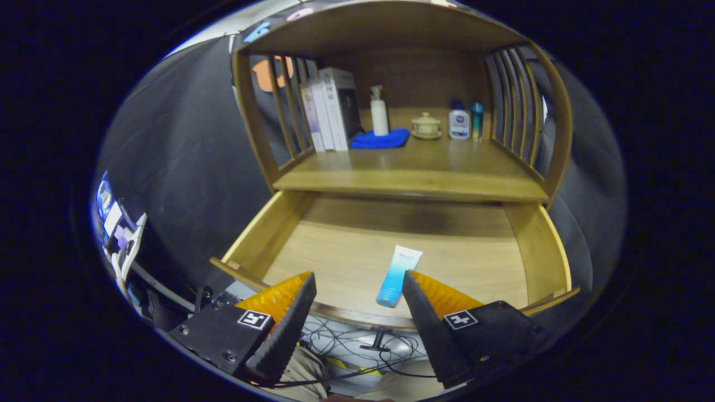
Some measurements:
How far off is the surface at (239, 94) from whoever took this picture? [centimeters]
It's 20.2 cm away.

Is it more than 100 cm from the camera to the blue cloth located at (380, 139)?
no

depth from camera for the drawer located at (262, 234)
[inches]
11.6 in from the camera.

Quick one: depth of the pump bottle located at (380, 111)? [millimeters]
I'd estimate 453 mm.

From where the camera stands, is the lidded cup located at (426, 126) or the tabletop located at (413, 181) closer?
That would be the tabletop.

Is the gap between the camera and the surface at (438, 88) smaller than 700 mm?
yes

